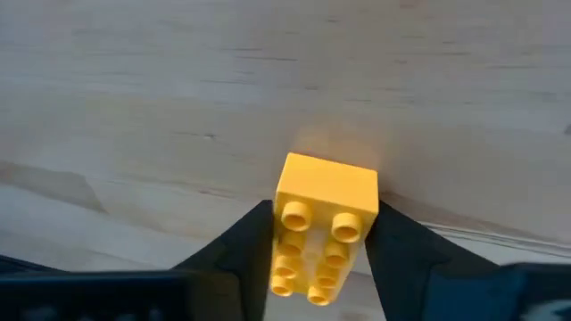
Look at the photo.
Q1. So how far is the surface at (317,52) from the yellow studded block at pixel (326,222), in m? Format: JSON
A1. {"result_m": 0.052}

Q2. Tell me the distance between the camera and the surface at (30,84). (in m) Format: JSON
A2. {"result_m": 0.118}

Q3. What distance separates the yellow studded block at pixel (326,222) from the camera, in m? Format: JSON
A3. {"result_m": 0.092}

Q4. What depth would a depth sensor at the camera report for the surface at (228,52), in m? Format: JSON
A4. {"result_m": 0.090}

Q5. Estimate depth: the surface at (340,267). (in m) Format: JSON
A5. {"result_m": 0.100}

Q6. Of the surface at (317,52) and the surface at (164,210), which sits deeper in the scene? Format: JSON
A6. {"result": "surface at (164,210)"}

